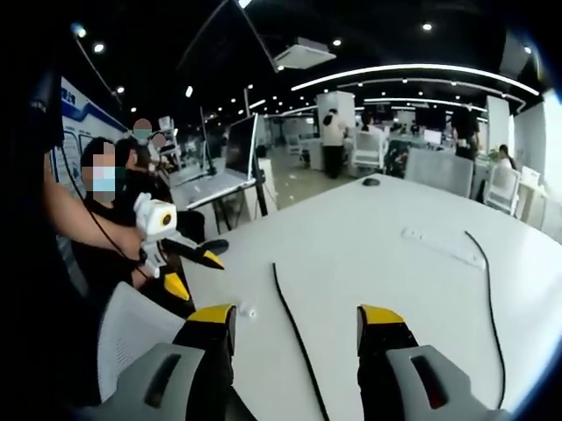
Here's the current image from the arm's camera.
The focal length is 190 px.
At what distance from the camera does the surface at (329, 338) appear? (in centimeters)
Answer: 26.3 cm
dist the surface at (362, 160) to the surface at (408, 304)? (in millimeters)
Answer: 2646 mm
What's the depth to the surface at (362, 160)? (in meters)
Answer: 2.560 m
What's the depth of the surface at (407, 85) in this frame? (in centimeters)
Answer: 352.0 cm
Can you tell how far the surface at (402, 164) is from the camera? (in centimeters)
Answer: 223.5 cm
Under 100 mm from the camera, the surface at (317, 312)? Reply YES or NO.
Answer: NO
